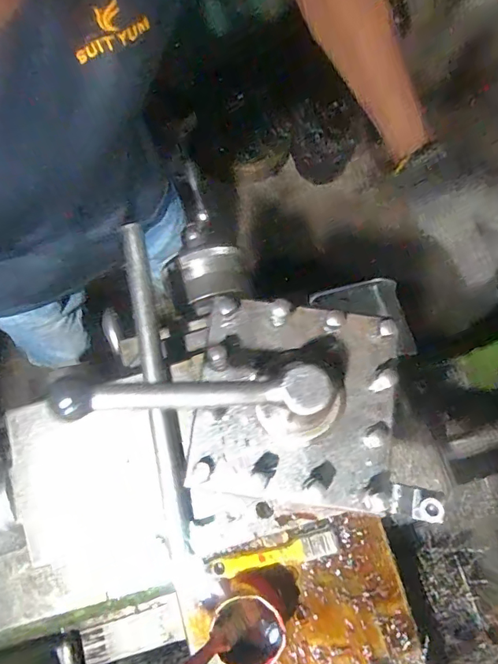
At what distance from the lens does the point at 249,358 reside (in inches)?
12.91

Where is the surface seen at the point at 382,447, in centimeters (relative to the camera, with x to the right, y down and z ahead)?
(9.1, 7.9, 31.2)

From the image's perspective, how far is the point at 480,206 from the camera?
409 mm

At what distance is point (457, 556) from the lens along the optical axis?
1.892 ft

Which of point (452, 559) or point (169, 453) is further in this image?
point (452, 559)

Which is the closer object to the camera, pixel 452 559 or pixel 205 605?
pixel 205 605

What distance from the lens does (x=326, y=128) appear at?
4.348ft

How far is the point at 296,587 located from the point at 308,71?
1.274 metres

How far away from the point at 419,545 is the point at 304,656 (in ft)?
0.763

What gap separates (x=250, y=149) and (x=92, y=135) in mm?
1110

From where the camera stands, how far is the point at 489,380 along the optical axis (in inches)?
34.71

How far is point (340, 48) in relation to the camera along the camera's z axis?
1.448 ft

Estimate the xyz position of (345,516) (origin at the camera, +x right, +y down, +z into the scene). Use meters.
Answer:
(0.095, 0.182, 0.448)

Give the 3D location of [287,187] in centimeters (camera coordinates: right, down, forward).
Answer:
(12.5, -46.4, 148.9)

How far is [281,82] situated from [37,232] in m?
1.072

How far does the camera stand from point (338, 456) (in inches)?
12.31

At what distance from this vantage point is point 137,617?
0.524m

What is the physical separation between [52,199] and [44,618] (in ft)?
1.398

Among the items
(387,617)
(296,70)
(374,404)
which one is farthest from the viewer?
(296,70)

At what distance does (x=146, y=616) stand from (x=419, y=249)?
4.060 ft

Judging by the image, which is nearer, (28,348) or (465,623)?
(465,623)

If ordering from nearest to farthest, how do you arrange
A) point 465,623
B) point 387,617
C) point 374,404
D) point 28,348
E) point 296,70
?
point 374,404 < point 387,617 < point 465,623 < point 28,348 < point 296,70

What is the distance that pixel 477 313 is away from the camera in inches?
50.44
